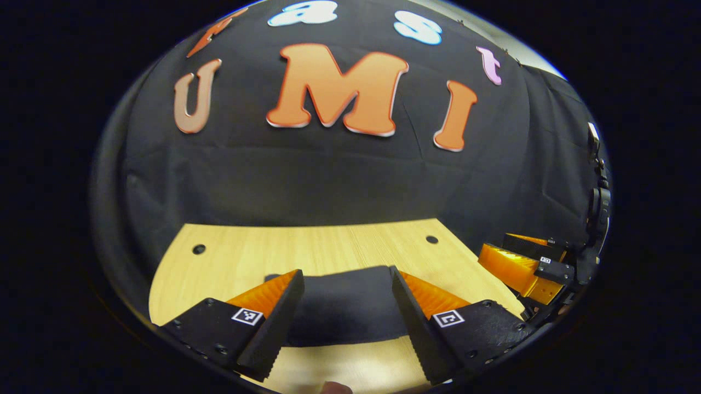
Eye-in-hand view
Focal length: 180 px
Euclidean the bench at <328, 246>–the black cloth wall at <328, 175> = 27cm.
depth of the bench at <328, 246> = 57cm.
the point at <365, 259> ↔ the point at <356, 241> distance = 10cm.
the black cloth wall at <328, 175> camera distance = 57cm.
estimated depth of the point at <426, 251> = 57cm.
the point at <300, 84> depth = 38cm.
deeper object, the point at <461, 303> vs the point at <241, 132> = The point at <241, 132>.
the point at <356, 241> camera depth = 61cm.
